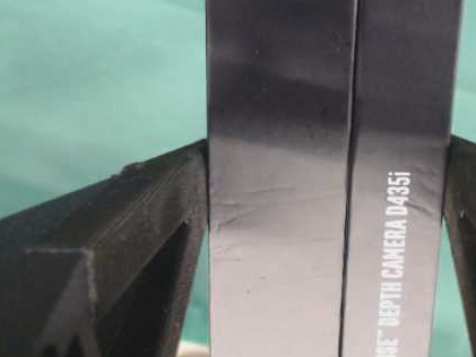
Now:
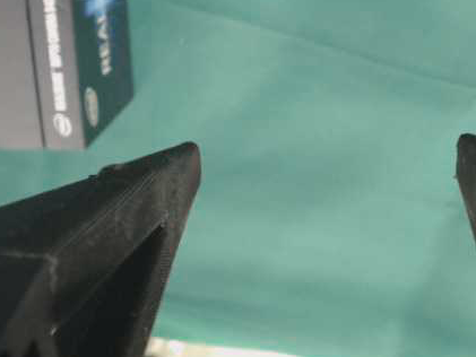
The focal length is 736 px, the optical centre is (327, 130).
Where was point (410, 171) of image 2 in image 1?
out of view
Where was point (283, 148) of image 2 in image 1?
out of view
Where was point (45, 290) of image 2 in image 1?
on the gripper
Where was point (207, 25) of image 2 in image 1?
hidden
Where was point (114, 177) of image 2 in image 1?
on the gripper
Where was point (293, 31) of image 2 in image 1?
out of view
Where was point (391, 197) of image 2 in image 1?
out of view
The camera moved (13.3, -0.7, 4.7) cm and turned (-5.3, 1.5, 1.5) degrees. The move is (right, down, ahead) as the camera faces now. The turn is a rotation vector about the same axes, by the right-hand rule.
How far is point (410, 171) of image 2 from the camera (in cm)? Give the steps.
Same point in image 1: out of view, so can't triangulate
Depth by eye ≈ 46.6 cm
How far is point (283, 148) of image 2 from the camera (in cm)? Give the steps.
Same point in image 1: out of view, so can't triangulate
Depth by eye ≈ 46.5 cm
